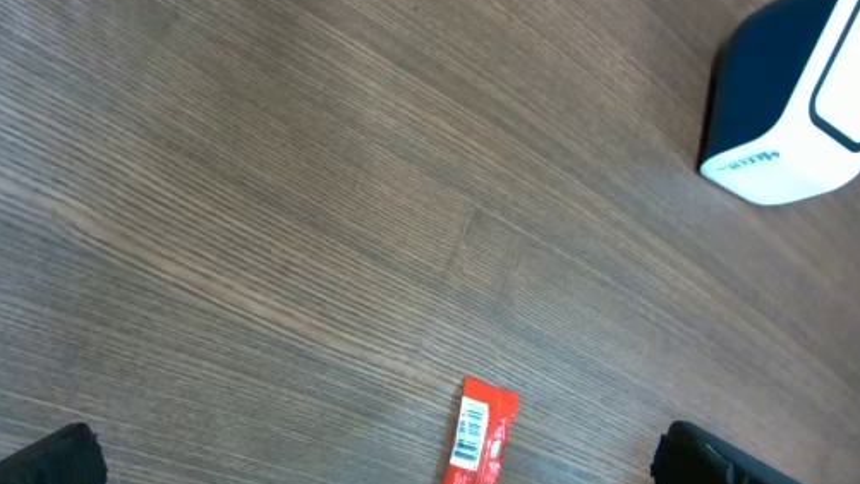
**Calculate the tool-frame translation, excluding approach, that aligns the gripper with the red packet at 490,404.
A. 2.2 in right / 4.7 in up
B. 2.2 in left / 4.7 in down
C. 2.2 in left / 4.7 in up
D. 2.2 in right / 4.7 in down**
D

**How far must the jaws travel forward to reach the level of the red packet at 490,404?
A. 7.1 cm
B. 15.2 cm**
B

